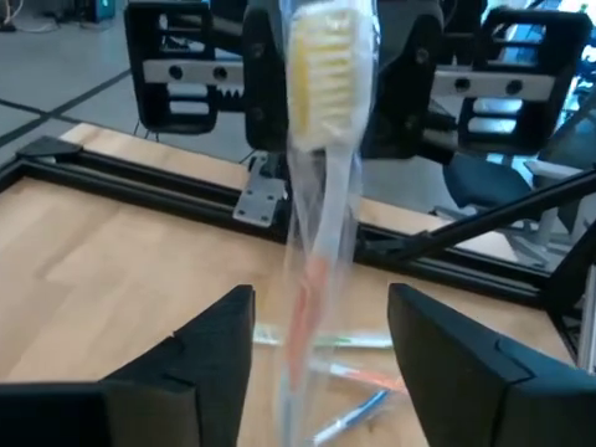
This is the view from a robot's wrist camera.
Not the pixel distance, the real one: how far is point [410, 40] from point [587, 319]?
Estimated: 48.4 cm.
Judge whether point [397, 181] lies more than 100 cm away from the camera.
Yes.
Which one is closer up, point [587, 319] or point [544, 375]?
Point [544, 375] sits closer.
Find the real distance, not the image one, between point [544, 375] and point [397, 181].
I'd say 244.7 cm.
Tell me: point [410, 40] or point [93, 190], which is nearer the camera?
Point [410, 40] is in front.
